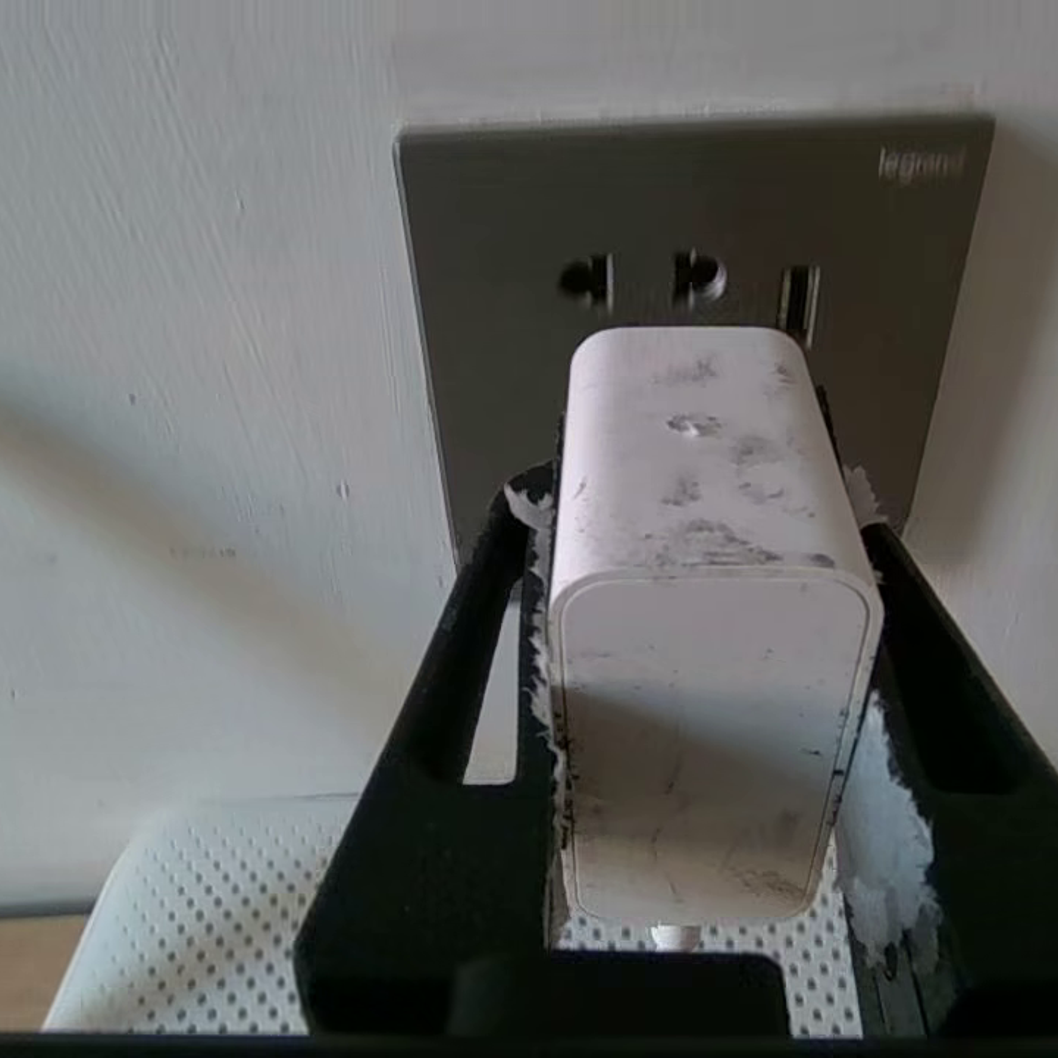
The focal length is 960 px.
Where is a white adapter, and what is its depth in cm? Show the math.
Position in the image: (711, 604)
Edge pixels: (548, 625), (880, 625)
Size in the image = 880 - 548 = 332 px
Real size: about 3.0 cm
Distance = focal length * real size / size in the image = 960 * 3.0 / 332 = 8.7 cm
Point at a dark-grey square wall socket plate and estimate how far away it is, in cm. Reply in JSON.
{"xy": [791, 222], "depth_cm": 14.3}
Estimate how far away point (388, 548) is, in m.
0.189
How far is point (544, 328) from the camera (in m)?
0.152
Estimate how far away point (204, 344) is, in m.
0.161
